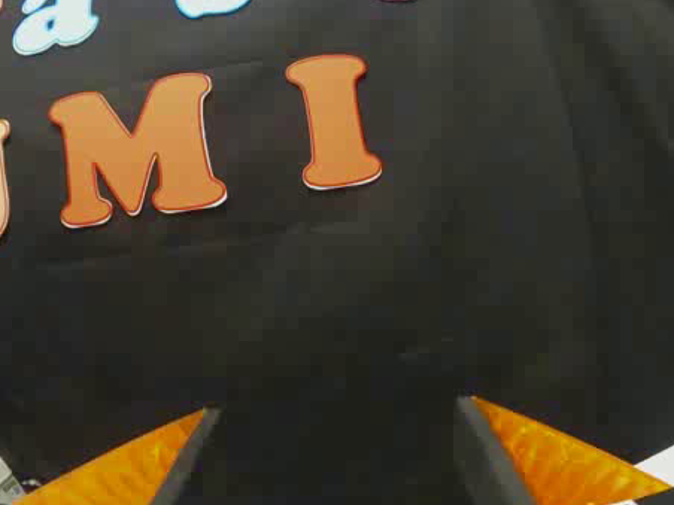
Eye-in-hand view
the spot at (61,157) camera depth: 934 millimetres.
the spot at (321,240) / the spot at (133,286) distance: 415 millimetres.
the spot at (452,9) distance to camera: 969 millimetres.
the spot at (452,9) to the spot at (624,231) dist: 692 millimetres.
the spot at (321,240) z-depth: 986 millimetres.
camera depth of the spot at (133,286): 972 millimetres.
